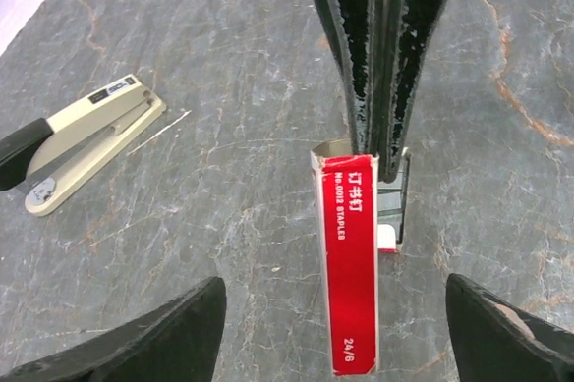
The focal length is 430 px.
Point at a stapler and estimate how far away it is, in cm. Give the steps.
Position in the image: (114, 113)
Edges: (9, 188), (135, 77)
Span in pixels = sqrt((135 - 9)^2 + (188 - 77)^2) = 168 px
True span: about 13.7 cm
Distance from the camera = focal length * true span / span in pixels = 430 * 13.7 / 168 = 35.1 cm
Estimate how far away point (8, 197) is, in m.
0.399
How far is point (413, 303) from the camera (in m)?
0.252
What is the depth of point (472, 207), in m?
0.268
